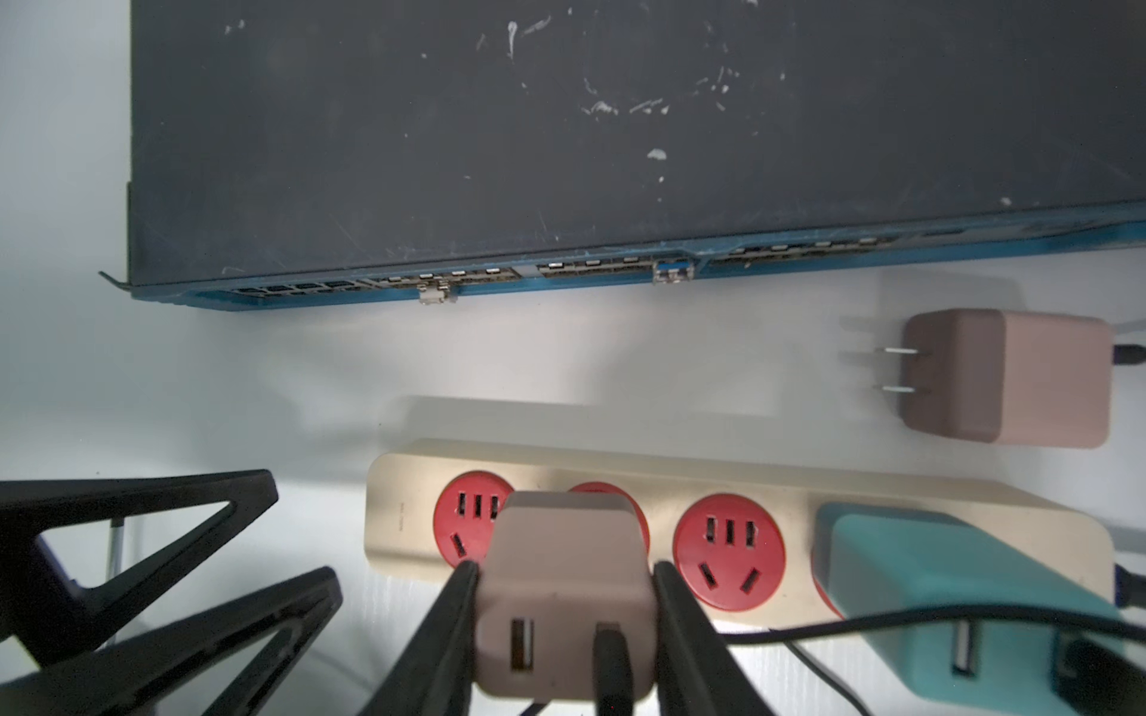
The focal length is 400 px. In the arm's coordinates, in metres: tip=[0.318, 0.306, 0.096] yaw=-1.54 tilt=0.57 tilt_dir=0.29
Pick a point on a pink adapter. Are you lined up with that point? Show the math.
Pink adapter: at (564, 539)
Going straight down, the gripper lands at: (565, 581)
Offset right in the picture ~ -0.001 m
Offset up in the picture ~ 0.007 m
Picture right, in the arm's axes = (cos(yaw), sin(yaw)) = (cos(-1.54), sin(-1.54)) = (0.031, -1.000)
Picture up, in the arm's axes = (-sin(yaw), cos(yaw)) = (1.000, 0.031)
Move = offset right * picture right + offset up * picture up = -0.001 * (0.031, -1.000) + 0.007 * (1.000, 0.031) = (0.007, 0.001) m
Target = tip + move = (0.318, 0.306) + (0.007, 0.001) = (0.325, 0.307) m
Distance to move = sqrt(0.007**2 + 0.001**2) = 0.007 m
Lined up (within 0.02 m)? 0.007 < 0.02, so yes
